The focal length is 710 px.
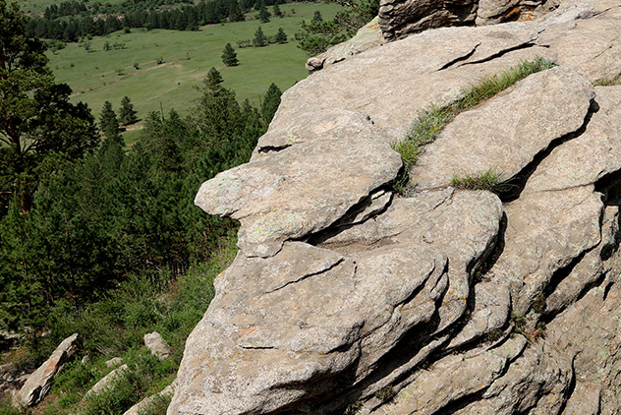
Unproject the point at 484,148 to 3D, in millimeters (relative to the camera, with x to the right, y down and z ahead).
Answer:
(3011, -1015, 11797)

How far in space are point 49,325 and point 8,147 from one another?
41.0ft

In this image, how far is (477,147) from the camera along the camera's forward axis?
11832mm

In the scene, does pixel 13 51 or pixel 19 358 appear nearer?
pixel 19 358

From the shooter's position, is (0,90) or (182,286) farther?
(0,90)

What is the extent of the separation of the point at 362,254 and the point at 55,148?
3742cm

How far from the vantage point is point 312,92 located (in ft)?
50.3

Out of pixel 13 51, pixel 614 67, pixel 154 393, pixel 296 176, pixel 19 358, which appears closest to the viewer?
pixel 296 176

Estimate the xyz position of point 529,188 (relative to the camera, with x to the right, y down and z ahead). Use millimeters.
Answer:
(3721, -336, 11642)

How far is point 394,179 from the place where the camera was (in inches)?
433

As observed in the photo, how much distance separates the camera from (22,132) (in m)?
42.6

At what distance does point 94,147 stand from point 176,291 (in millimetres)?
18397

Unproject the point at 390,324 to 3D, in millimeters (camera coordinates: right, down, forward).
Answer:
(1033, 1406, 8968)

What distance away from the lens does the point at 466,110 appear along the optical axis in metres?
13.0

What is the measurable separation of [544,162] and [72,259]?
30.8m

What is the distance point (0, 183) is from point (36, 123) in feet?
12.5

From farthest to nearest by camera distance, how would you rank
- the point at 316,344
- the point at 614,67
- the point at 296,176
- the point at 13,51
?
the point at 13,51 → the point at 614,67 → the point at 296,176 → the point at 316,344

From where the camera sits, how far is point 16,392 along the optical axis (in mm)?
28576

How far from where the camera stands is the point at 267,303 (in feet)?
29.8

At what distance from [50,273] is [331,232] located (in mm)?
29768

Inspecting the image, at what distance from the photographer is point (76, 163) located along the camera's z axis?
4489 centimetres

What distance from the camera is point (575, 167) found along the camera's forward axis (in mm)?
11668

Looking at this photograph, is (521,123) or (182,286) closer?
(521,123)
